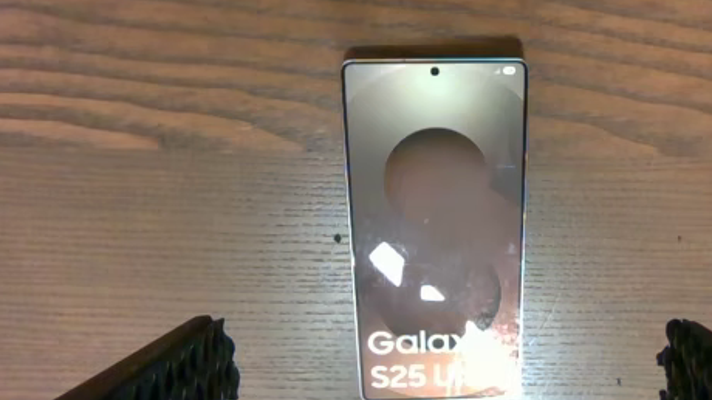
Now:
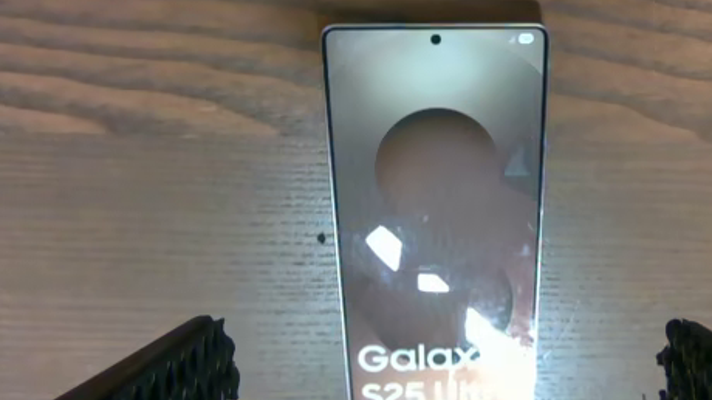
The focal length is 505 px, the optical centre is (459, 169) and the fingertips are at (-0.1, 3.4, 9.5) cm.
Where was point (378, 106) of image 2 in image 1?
[386, 126]
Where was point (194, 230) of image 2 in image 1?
[228, 230]
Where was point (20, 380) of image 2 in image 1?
[76, 361]
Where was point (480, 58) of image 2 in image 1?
[472, 86]
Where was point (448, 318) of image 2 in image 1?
[445, 308]
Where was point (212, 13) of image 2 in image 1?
[251, 49]
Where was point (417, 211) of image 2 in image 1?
[419, 215]
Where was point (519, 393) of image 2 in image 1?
[508, 376]
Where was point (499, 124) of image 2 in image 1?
[488, 141]
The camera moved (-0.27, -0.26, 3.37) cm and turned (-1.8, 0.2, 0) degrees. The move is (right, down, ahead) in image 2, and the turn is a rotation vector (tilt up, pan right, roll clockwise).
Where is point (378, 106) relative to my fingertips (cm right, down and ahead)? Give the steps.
Match in image 1: (386, 126)
Lens distortion: small
Corrected for the turn = (386, 126) rotated by (1.8, -0.2, 0) degrees = (384, 110)
Shift in x = 384 - 378 = 6 px, too small to triangulate
Estimated depth: about 17.2 cm
Right of the camera = (x - centre x) * depth / focal length = (378 - 459) * 17.2 / 505 = -2.8 cm
Down from the camera = (y - centre y) * depth / focal length = (106 - 169) * 17.2 / 505 = -2.1 cm
Offset = (right, down, depth) - fingertips = (-2.8, -2.1, 17.2) - (-0.1, 3.4, 9.5) = (-2.7, -5.5, 7.7) cm
Between the fingers? no
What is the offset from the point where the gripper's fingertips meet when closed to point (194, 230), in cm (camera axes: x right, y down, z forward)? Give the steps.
Match in image 1: (228, 230)
Lens distortion: small
Corrected for the turn = (228, 230) rotated by (1.8, -0.2, 0) degrees = (227, 214)
Shift in x = 227 - 194 = 33 px
Pixels from centre = 227 - 459 = -232 px
Depth = (focal length * move right - pixels from centre * move ahead) / shift = (505 * (-0.27) - (-232) * 3.37) / 33 = (-136.35 - (-781.84)) / 33 = 645.49 / 33 = 19.6 cm
Right of the camera = (x - centre x) * depth / focal length = (194 - 459) * 19.6 / 505 = -10.3 cm
Down from the camera = (y - centre y) * depth / focal length = (230 - 169) * 19.6 / 505 = 2.4 cm
Offset = (right, down, depth) - fingertips = (-10.3, 2.4, 19.6) - (-0.1, 3.4, 9.5) = (-10.2, -1.0, 10.1) cm
Between the fingers? no
